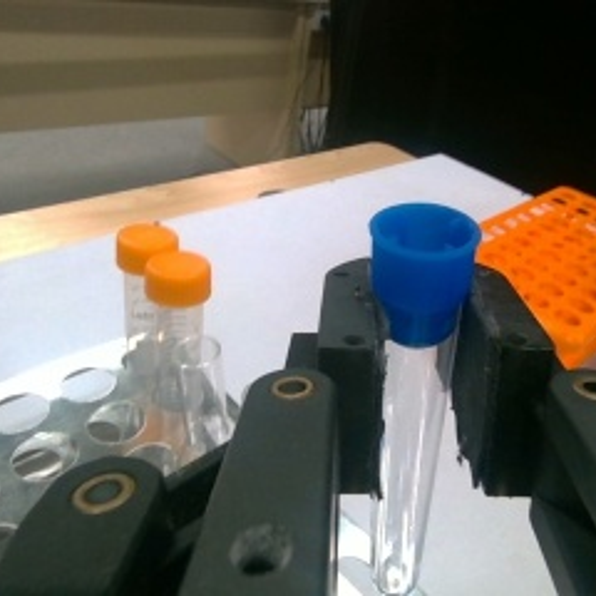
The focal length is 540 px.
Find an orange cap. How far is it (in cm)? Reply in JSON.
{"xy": [145, 239], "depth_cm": 18.4}
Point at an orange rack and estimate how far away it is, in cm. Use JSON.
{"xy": [584, 254], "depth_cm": 41.6}
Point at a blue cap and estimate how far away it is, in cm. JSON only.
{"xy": [423, 279], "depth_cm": 9.1}
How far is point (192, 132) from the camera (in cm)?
236.6
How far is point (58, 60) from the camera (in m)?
1.353
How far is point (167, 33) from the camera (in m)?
1.493
